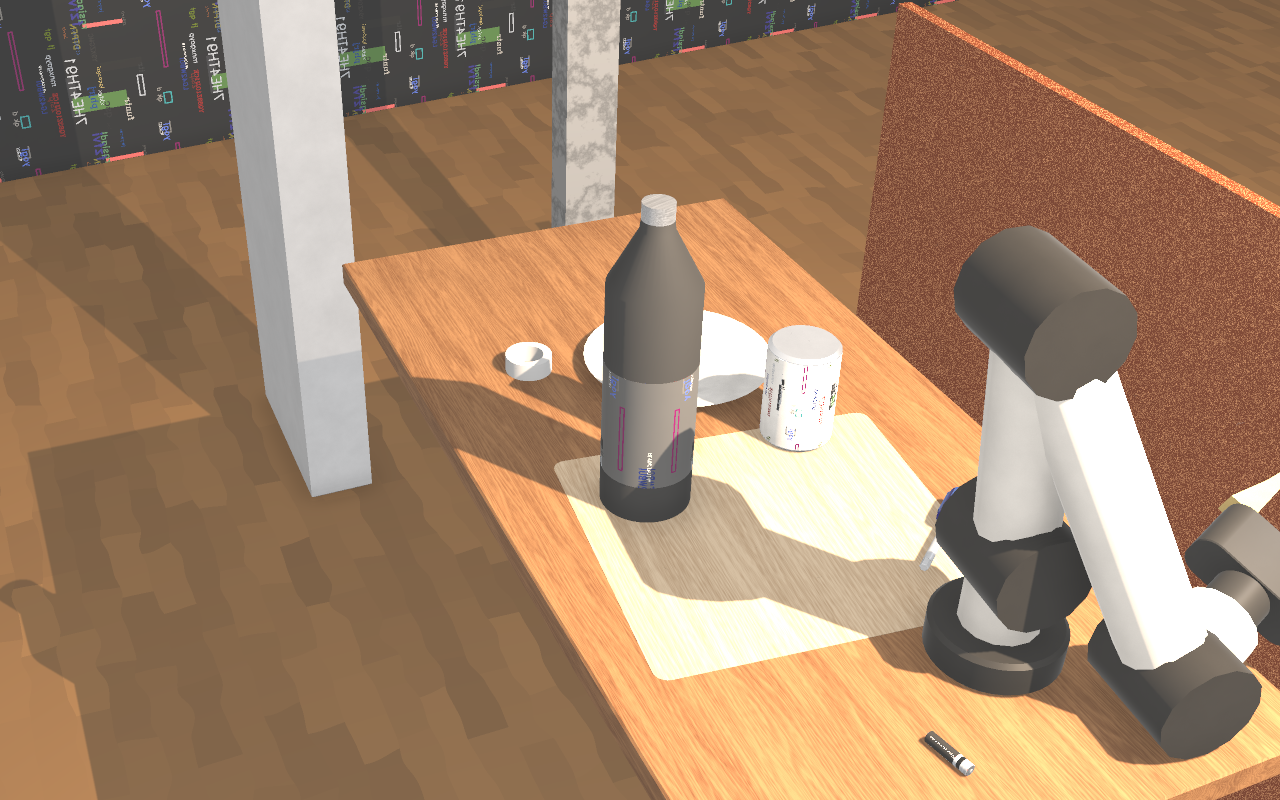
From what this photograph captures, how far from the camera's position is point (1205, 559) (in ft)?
4.058

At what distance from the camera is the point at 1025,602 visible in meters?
1.158

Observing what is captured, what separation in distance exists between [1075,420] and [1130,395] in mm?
680

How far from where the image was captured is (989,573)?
3.783 feet

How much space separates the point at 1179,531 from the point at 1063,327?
0.752 metres

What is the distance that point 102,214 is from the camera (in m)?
3.483

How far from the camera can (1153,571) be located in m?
1.100

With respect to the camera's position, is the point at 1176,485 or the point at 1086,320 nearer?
the point at 1086,320

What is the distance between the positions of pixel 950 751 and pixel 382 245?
8.186ft

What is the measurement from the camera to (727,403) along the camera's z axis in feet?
5.110

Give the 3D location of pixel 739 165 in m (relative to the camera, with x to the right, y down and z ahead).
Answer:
(0.261, -0.614, 3.852)

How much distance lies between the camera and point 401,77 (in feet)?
13.302

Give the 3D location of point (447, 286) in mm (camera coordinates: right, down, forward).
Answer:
(-229, -135, 1745)

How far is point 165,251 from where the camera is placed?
3342mm

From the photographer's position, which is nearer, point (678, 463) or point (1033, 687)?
point (1033, 687)

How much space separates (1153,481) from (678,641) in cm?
40.8
